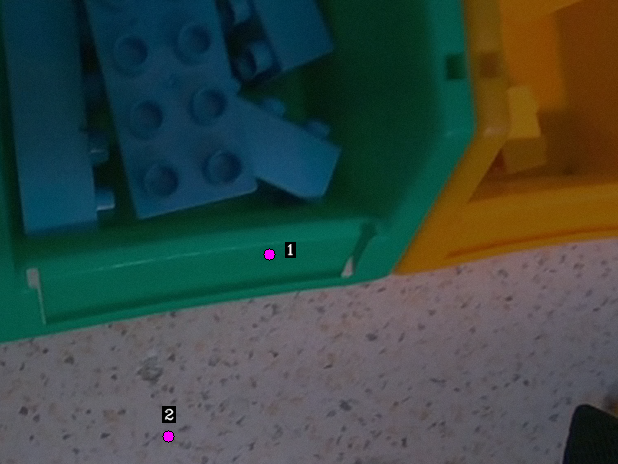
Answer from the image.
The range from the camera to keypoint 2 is 20.8 centimeters.
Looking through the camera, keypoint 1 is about 17.8 centimeters away.
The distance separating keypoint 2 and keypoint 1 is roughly 7.7 centimeters.
